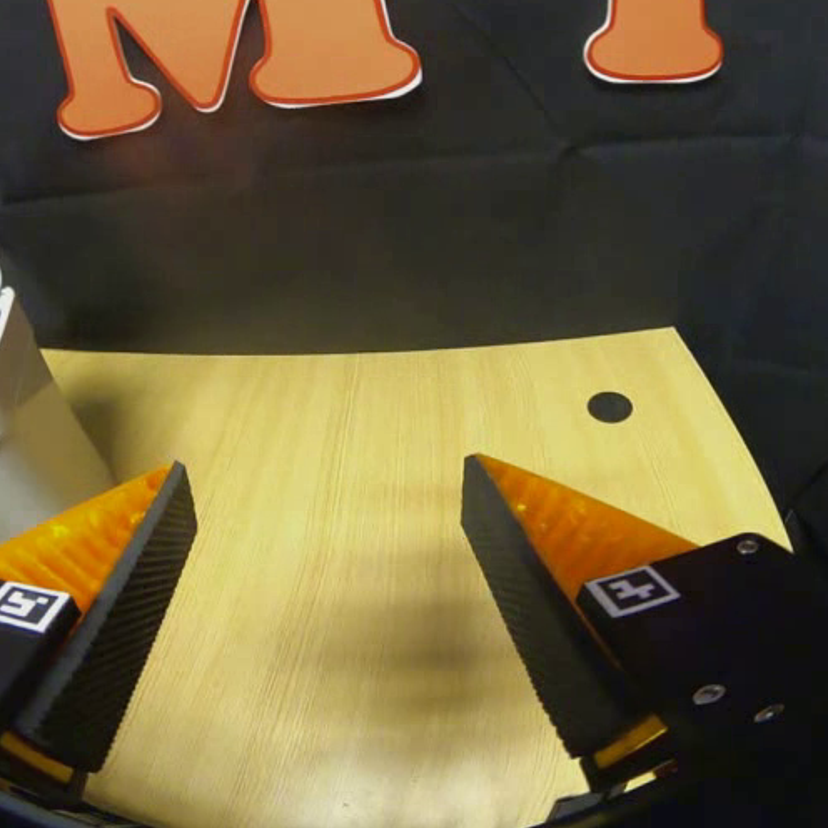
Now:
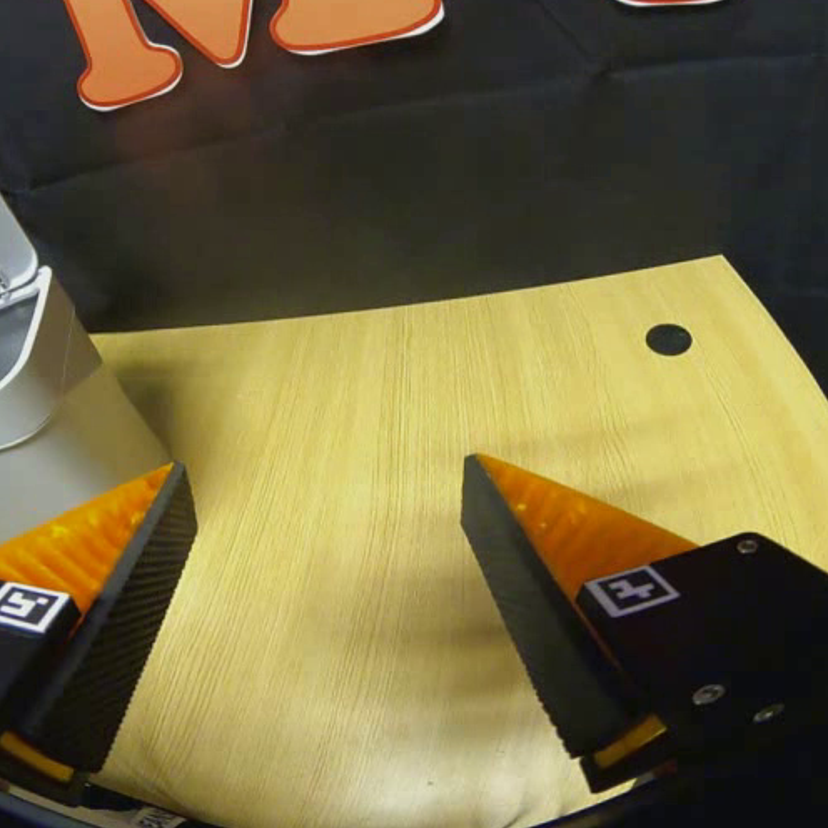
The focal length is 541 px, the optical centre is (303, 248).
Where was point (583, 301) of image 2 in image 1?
[530, 363]
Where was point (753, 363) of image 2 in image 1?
[691, 435]
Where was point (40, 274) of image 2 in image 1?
[3, 295]
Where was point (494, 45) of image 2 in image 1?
[469, 112]
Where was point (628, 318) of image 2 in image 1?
[573, 383]
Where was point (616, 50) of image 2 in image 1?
[588, 126]
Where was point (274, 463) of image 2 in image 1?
[212, 495]
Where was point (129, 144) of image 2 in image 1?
[102, 173]
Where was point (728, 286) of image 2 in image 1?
[675, 358]
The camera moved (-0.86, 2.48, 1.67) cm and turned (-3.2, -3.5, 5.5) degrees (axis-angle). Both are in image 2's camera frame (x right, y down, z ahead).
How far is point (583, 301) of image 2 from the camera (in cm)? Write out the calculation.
In image 1: (530, 363)
Lens distortion: too large to triangulate
Estimated depth ~ 66.5 cm
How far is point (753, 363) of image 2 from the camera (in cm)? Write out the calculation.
In image 1: (691, 435)
Lens distortion: too large to triangulate
Estimated depth ~ 46.2 cm
